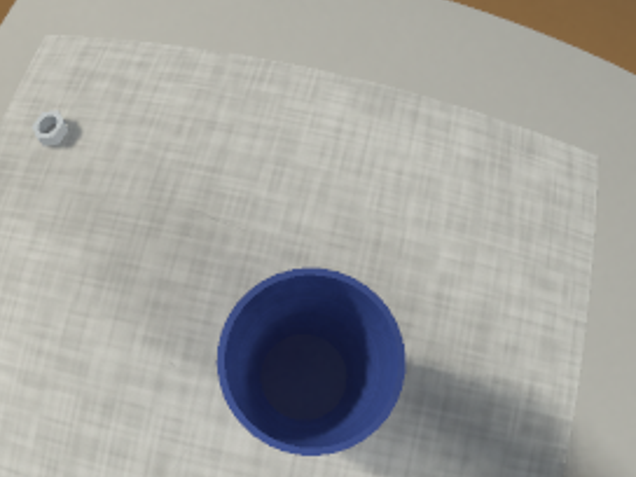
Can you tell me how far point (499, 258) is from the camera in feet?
1.019

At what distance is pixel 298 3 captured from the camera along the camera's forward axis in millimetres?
364

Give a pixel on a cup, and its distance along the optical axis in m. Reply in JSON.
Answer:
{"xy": [312, 361], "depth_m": 0.279}

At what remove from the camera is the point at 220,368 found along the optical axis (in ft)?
0.657

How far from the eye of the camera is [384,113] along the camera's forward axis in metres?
0.337

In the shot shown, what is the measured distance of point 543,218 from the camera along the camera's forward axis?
0.322 m

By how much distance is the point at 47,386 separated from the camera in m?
0.269

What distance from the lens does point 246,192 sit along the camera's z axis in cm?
31.3

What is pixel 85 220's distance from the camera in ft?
0.990
